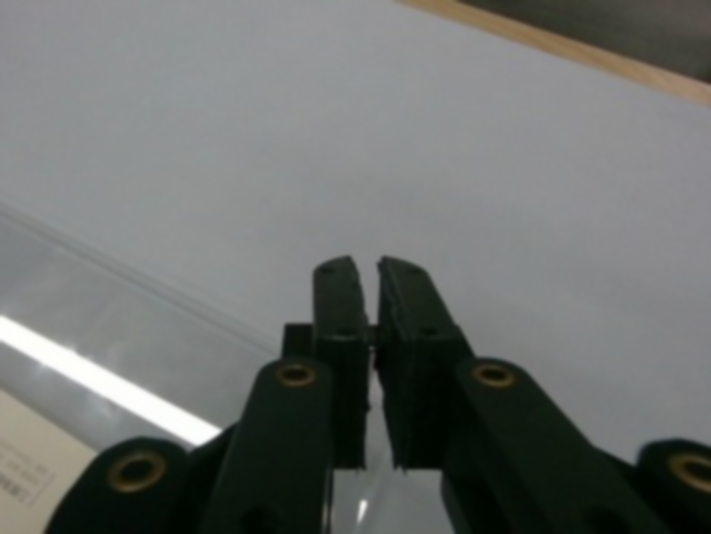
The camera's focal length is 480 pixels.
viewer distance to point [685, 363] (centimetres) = 17.9
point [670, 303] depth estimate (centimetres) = 19.3
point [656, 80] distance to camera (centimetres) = 30.6
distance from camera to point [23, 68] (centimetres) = 22.0
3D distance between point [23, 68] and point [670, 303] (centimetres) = 30.2
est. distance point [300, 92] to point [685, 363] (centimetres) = 19.6
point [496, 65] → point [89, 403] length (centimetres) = 25.1
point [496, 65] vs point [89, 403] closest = point [89, 403]
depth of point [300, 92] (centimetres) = 23.4
